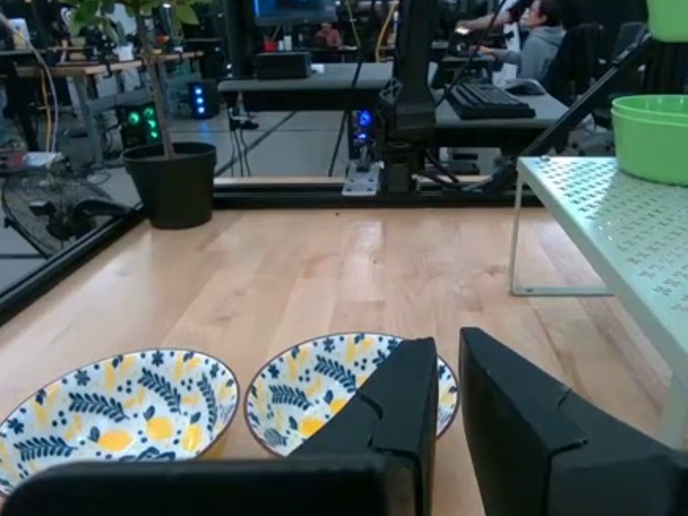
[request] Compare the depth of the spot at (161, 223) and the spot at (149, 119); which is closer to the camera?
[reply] the spot at (161, 223)
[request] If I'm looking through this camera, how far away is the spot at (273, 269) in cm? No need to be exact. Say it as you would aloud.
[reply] fifty-nine centimetres
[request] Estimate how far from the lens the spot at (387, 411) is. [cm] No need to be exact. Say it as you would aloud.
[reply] seven centimetres
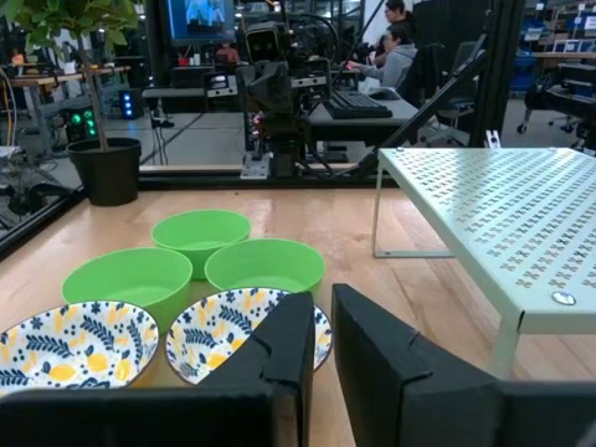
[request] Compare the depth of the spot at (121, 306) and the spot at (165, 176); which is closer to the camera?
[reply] the spot at (121, 306)
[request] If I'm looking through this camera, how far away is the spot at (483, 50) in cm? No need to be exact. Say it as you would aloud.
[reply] seventy-one centimetres
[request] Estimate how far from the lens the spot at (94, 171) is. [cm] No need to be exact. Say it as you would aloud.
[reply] sixty-six centimetres
